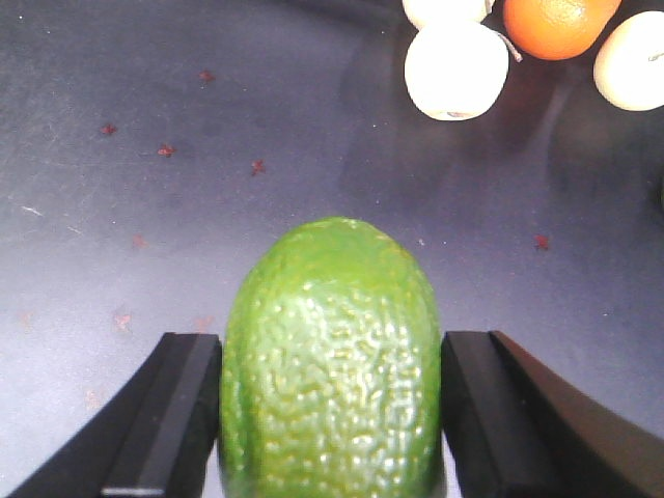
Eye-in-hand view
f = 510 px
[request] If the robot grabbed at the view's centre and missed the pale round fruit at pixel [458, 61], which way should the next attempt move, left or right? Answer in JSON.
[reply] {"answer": "right"}
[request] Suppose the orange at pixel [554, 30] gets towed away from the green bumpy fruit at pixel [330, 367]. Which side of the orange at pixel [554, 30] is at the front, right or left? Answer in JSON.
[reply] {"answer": "right"}
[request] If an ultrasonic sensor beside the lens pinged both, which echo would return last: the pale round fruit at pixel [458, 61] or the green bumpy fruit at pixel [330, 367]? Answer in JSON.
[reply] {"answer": "the pale round fruit"}
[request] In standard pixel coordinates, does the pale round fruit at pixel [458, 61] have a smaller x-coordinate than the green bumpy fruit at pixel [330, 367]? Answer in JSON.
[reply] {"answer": "no"}
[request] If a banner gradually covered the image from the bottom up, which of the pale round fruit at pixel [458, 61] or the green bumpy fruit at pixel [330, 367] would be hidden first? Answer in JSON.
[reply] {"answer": "the green bumpy fruit"}
